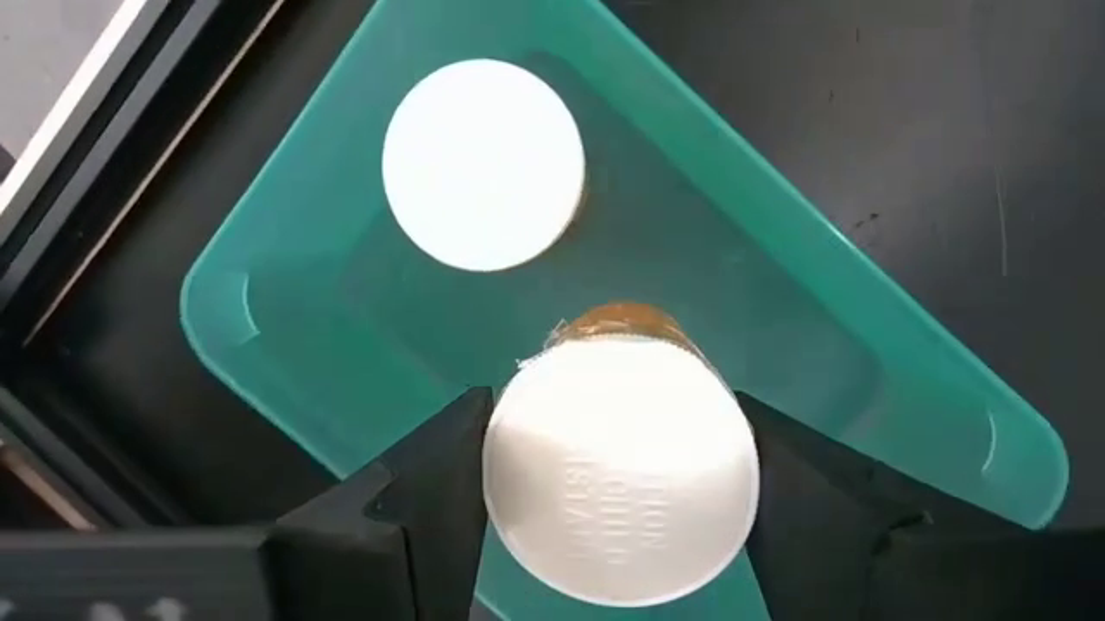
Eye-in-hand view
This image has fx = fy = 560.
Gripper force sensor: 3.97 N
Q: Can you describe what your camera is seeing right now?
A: A black gripper is holding an amber bottle with a white cap above a translucent green tray on a dark surface, with another white-capped item sitting in the tray.
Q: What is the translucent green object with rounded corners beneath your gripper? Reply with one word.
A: Tray
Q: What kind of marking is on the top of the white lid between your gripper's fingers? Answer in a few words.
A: Raised, embossed lettering
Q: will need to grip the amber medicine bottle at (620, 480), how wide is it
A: 4.3 cm
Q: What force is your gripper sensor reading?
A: My gripper force sensor reads 3.97 N.
